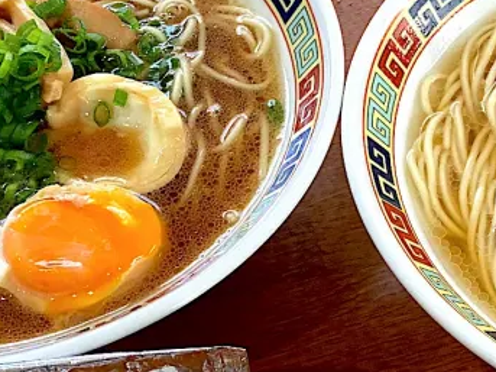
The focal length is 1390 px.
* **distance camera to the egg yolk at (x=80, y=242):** 39.2 cm.
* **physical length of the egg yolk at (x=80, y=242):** 4.5 cm.
